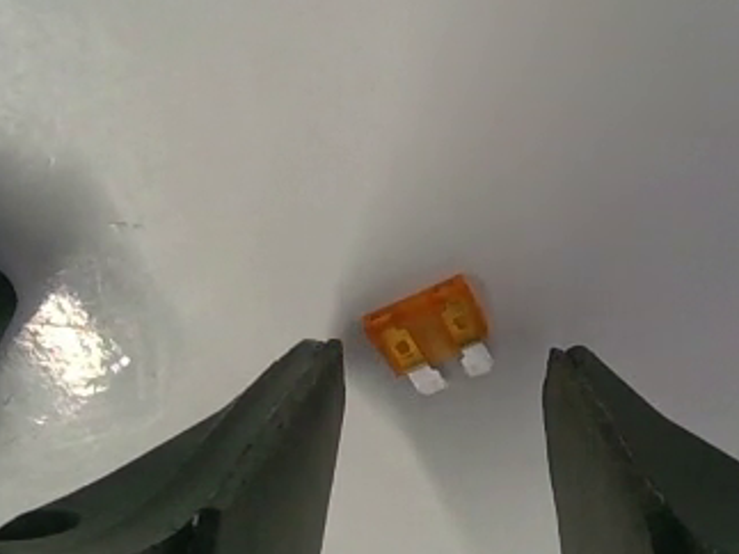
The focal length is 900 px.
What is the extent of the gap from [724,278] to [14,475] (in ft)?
0.433

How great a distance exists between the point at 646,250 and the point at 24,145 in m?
0.101

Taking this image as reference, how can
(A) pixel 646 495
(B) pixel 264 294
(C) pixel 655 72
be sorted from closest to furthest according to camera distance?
(A) pixel 646 495 < (C) pixel 655 72 < (B) pixel 264 294

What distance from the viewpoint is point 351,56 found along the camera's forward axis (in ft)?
0.444

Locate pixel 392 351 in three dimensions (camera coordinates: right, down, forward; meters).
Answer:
(0.004, 0.012, 0.153)

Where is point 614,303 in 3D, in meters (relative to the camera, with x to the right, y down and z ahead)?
(0.042, 0.004, 0.150)

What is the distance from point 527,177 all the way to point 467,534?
0.238 feet

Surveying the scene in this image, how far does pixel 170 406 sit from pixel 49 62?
0.202ft

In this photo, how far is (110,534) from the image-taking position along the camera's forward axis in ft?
0.243

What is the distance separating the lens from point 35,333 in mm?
159

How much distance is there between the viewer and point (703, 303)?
5.86 inches

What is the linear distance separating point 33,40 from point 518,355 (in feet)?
0.301

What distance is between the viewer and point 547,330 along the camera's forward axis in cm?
15.3

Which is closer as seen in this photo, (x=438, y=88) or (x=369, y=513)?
(x=438, y=88)

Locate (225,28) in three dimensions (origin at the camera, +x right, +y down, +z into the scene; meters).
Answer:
(-0.021, -0.037, 0.135)

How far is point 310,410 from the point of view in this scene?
0.124m

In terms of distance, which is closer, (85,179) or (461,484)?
(85,179)

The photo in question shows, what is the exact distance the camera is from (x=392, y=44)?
13.4 cm

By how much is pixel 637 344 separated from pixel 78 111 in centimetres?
9.9

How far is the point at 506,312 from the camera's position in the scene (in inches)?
5.98

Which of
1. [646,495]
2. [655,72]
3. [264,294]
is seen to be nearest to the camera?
[646,495]

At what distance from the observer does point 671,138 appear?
137mm

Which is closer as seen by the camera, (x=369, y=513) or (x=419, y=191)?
(x=419, y=191)
